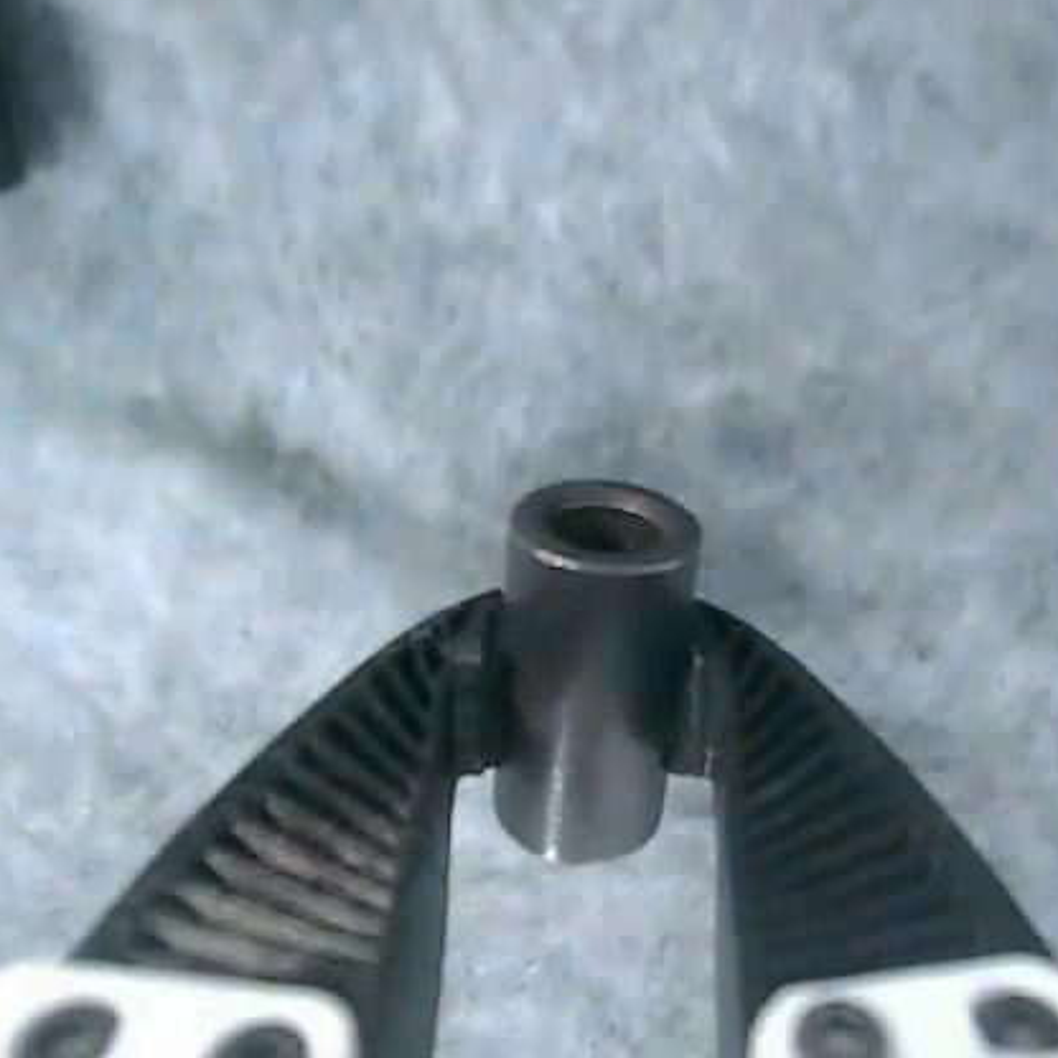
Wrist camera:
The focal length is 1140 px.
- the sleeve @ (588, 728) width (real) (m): 0.018
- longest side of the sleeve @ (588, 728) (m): 0.038
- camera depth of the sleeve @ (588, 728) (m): 0.110
